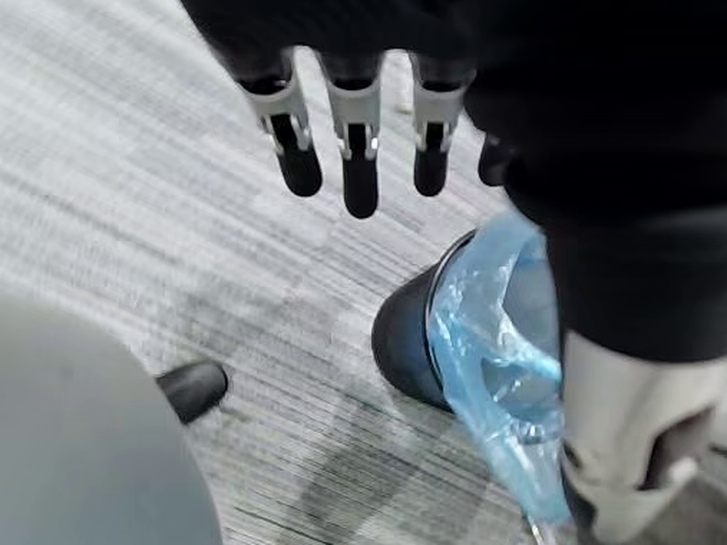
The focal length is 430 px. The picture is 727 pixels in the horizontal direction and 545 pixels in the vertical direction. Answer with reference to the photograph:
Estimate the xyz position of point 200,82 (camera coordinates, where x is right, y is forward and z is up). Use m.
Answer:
(-0.224, 0.634, 0.265)

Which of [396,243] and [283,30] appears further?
[396,243]

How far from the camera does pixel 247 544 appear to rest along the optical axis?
1.777 feet

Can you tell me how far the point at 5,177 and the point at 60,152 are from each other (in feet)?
0.208

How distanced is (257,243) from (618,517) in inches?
22.36

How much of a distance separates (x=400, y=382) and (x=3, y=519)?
0.460 m

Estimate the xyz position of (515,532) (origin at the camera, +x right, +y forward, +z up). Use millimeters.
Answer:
(231, 634, -394)

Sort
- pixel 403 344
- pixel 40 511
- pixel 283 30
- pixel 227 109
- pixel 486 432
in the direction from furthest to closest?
pixel 227 109, pixel 403 344, pixel 486 432, pixel 40 511, pixel 283 30

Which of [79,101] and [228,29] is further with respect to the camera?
[79,101]

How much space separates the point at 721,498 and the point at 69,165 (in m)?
1.193

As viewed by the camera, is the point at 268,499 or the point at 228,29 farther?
the point at 268,499

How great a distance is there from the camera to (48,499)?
0.173m

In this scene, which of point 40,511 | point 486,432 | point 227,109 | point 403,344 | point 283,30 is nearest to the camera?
point 283,30

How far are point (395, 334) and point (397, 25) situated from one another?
474mm

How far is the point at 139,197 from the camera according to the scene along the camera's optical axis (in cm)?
58.4

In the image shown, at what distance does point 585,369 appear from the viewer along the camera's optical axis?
0.219 feet

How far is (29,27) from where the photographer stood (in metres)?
0.588

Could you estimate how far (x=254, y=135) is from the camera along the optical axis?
64.1cm

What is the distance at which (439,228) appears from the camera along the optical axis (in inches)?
27.42

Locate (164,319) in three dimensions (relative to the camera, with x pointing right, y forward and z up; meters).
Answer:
(-0.243, 0.564, -0.058)

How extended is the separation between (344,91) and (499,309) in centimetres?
21.7

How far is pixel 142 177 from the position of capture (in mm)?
589

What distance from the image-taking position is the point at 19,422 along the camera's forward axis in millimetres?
178
